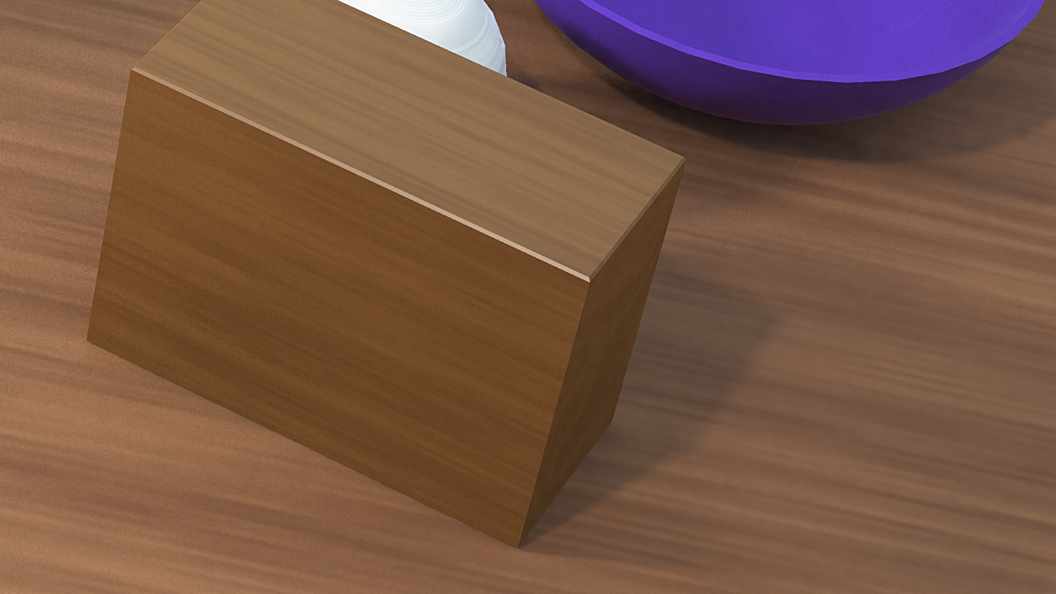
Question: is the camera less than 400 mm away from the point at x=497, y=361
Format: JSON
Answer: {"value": false}

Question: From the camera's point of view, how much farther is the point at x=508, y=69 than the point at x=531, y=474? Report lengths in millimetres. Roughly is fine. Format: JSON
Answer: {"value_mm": 153}

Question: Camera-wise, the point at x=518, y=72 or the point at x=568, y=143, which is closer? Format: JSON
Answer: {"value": "point at x=568, y=143"}

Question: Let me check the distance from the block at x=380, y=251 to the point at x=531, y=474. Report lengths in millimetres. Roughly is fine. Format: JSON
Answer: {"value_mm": 64}

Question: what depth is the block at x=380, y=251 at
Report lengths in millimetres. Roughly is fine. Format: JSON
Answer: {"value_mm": 888}

